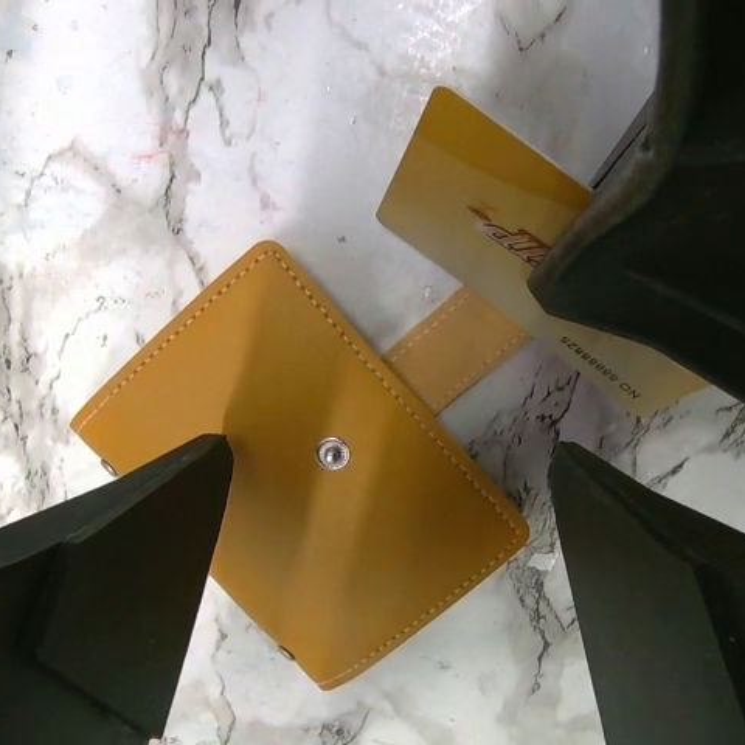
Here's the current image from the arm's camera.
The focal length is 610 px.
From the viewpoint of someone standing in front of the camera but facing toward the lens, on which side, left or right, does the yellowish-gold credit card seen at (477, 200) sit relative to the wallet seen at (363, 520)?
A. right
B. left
B. left
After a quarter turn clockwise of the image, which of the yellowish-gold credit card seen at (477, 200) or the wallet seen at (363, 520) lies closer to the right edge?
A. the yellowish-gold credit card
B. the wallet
A. the yellowish-gold credit card
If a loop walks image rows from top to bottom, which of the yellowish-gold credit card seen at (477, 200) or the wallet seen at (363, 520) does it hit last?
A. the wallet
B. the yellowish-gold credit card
A. the wallet
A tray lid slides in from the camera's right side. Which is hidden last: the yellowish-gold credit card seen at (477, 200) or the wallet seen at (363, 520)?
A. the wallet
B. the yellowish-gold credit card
A. the wallet
